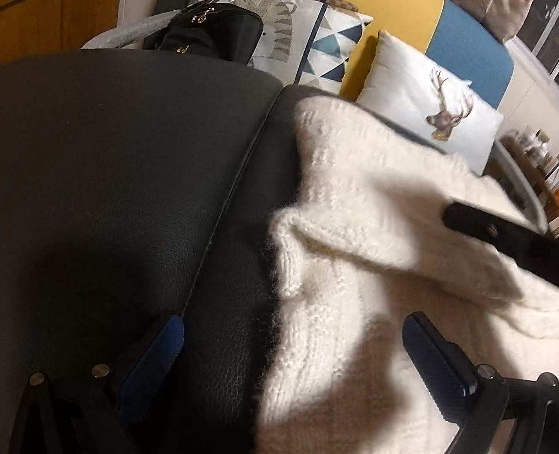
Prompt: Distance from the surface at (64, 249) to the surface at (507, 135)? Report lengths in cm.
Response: 163.2cm

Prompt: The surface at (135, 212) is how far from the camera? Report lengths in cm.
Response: 13.2cm

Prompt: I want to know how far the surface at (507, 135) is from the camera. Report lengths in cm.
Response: 94.7cm

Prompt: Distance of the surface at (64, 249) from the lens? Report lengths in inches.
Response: 4.1in

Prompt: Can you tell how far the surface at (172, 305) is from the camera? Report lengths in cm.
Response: 10.8cm

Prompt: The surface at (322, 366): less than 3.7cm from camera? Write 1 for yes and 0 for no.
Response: 0

